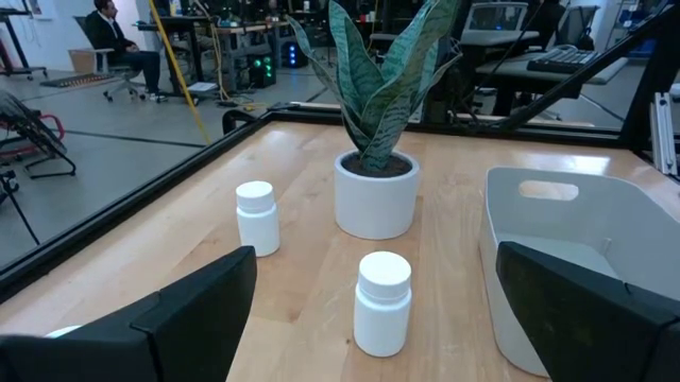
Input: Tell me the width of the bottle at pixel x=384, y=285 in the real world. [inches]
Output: approx. 1.5 in
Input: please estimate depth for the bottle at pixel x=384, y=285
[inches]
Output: approx. 8.9 in
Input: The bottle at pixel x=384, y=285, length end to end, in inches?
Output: approx. 3.1 in
